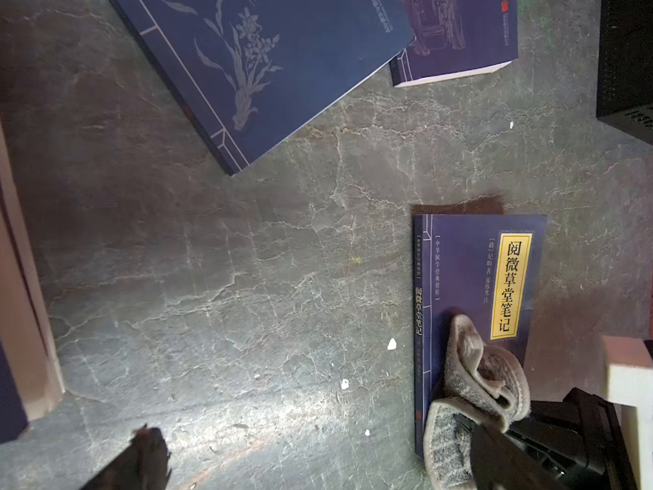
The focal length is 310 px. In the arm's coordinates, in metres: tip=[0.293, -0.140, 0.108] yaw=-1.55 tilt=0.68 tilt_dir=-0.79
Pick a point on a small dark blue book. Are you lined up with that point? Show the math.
Small dark blue book: pixel (465, 42)
Spot straight below the gripper: (234, 355)
Offset right in the image ≈ 0.184 m
Offset up in the image ≈ 0.216 m
Image right, in the arm's axes = (cos(yaw), sin(yaw)) = (cos(-1.55), sin(-1.55)) = (0.021, -1.000)
Image up, in the arm's axes = (-sin(yaw), cos(yaw)) = (1.000, 0.021)
Move = offset right * image right + offset up * image up = 0.184 * (0.021, -1.000) + 0.216 * (1.000, 0.021) = (0.220, -0.179) m
New position = tip + move = (0.293, -0.140) + (0.220, -0.179) = (0.513, -0.319) m
Length of the move = sqrt(0.220^2 + (-0.179)^2) = 0.284 m
Lined up (within 0.02 m)? 0.284 >= 0.02, so no
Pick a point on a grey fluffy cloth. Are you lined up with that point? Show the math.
Grey fluffy cloth: pixel (486, 392)
Spot straight below the gripper: (234, 355)
Offset right in the image ≈ 0.162 m
Offset up in the image ≈ -0.036 m
Image right, in the arm's axes = (cos(yaw), sin(yaw)) = (cos(-1.55), sin(-1.55)) = (0.021, -1.000)
Image up, in the arm's axes = (-sin(yaw), cos(yaw)) = (1.000, 0.021)
Move = offset right * image right + offset up * image up = 0.162 * (0.021, -1.000) + (-0.036) * (1.000, 0.021) = (-0.033, -0.163) m
New position = tip + move = (0.293, -0.140) + (-0.033, -0.163) = (0.260, -0.303) m
Length of the move = sqrt((-0.033)^2 + (-0.163)^2) = 0.166 m
Lined up (within 0.02 m)? 0.166 >= 0.02, so no
